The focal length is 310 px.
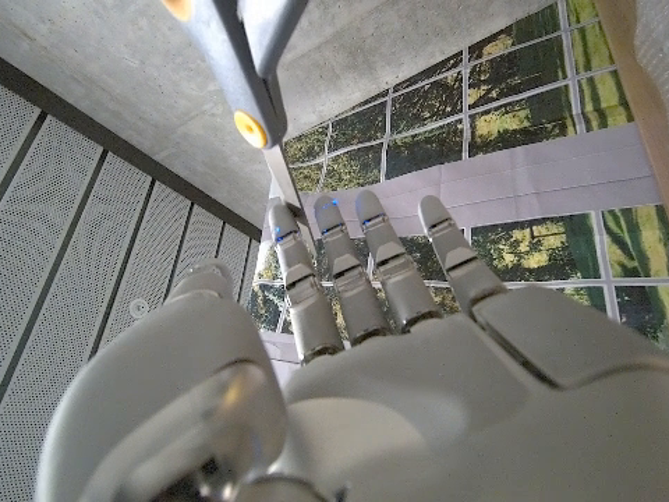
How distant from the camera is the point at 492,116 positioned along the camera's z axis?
69.6 centimetres

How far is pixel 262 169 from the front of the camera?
54.72 inches

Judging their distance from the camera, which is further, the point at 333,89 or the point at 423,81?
the point at 333,89

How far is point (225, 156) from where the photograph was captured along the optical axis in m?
1.351

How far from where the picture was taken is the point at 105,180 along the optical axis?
124.0 cm

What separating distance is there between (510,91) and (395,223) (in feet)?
1.192

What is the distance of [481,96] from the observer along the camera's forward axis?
730 millimetres

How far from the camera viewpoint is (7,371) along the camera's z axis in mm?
930

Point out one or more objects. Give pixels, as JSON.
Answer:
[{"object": "scissors", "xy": [243, 75]}]

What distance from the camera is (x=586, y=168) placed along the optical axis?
1.829 ft

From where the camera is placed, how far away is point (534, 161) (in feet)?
2.000

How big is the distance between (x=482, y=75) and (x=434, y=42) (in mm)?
172

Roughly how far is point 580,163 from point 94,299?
58.49 inches

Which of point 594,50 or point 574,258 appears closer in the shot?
point 574,258

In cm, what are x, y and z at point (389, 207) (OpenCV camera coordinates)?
(13.2, -9.7, 75.3)

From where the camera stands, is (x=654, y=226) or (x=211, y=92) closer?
(x=654, y=226)

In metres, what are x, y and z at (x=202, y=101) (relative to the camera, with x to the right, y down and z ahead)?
(-0.470, -0.489, 1.111)

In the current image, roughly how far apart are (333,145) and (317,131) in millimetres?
113
